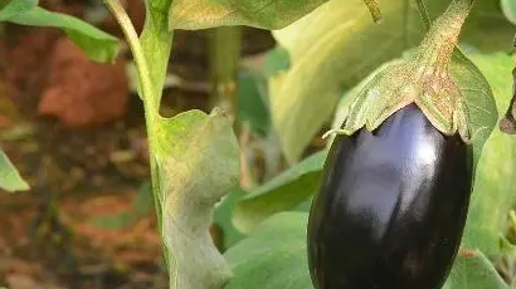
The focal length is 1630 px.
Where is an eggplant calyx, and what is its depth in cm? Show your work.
Pixel: (407, 93)
Edge pixels: (351, 102), (465, 101)
Span in the image = sqrt((465 - 351)**2 + (102 - 101)**2) = 114 px
Real span ~ 6.2 cm
Distance = focal length * real span / span in the image = 1630 * 6.2 / 114 = 88.6 cm
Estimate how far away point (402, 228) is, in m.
0.873
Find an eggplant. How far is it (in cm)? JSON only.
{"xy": [388, 220], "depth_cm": 87.2}
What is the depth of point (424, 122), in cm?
87.6
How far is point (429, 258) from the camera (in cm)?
88.8
